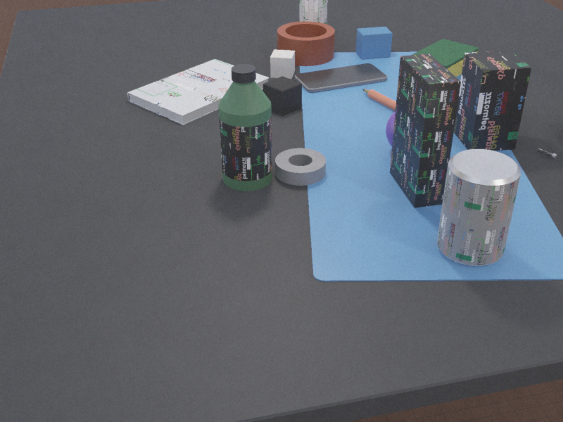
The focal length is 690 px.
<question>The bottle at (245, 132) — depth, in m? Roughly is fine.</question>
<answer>approximately 0.85 m</answer>
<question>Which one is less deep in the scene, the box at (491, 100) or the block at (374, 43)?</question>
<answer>the box</answer>
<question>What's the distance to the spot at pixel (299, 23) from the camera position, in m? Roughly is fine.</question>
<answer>approximately 1.30 m</answer>
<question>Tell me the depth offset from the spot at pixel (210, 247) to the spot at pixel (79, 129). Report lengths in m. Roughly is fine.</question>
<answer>approximately 0.25 m</answer>
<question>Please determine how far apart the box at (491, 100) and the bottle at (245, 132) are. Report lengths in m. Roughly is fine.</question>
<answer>approximately 0.34 m</answer>
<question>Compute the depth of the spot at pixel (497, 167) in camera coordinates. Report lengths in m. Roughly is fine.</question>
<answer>approximately 0.72 m</answer>
